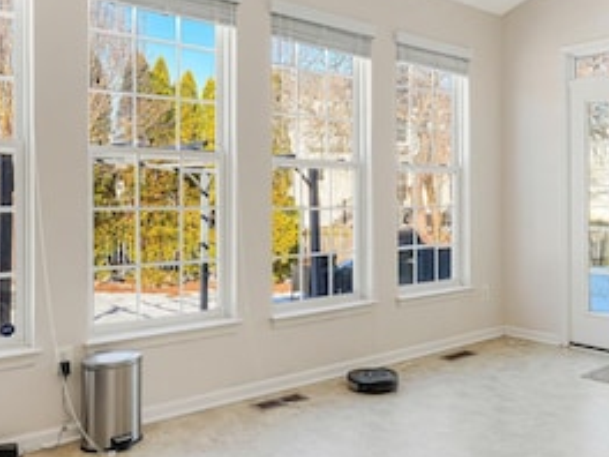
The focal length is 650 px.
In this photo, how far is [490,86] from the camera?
530 cm

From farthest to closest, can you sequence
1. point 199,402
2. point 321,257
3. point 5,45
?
1. point 321,257
2. point 199,402
3. point 5,45

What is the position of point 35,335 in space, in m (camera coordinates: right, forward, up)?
(-1.27, 3.14, -0.50)

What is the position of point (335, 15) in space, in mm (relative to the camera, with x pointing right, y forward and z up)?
(205, 4180, 1396)

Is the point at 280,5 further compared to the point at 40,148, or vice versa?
the point at 280,5

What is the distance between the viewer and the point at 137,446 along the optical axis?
3149 mm

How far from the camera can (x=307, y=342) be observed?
4160mm

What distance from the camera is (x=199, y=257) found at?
3.73 m

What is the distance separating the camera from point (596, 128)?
15.9 ft

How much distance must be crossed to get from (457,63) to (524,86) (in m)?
0.67

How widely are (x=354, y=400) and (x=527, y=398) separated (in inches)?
40.2

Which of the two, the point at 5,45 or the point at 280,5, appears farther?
the point at 280,5

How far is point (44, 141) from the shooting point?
3.10 meters

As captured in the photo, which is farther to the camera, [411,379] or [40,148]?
[411,379]

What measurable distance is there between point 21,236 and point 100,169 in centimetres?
51

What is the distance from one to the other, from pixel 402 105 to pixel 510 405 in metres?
2.24

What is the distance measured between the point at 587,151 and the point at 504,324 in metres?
1.59

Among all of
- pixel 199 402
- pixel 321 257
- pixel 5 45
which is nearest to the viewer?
pixel 5 45

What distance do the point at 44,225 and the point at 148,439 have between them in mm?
1157

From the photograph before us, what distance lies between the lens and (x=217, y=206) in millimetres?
3767

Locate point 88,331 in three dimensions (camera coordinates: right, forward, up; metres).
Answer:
(-1.07, 3.28, -0.51)

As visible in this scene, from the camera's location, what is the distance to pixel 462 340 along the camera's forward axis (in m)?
5.13

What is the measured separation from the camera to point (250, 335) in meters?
3.88
